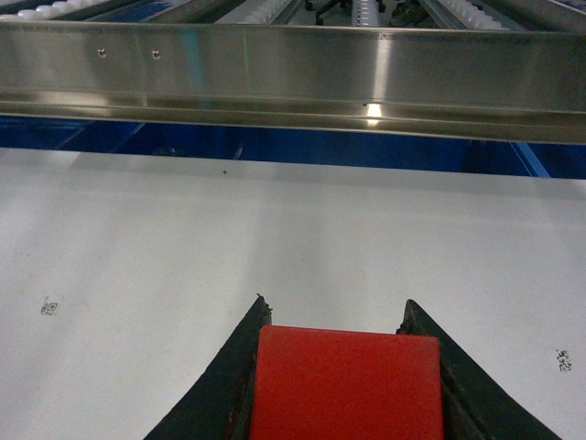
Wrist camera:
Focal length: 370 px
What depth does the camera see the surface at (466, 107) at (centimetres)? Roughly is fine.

About 35 cm.

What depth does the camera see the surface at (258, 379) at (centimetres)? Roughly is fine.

About 8 cm.

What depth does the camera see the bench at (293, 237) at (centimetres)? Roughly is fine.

About 40 cm.

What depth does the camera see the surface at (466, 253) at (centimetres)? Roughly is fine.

About 38 cm.

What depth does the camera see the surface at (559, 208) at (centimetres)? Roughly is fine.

About 42 cm.

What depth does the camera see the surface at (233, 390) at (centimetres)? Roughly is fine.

About 7 cm.

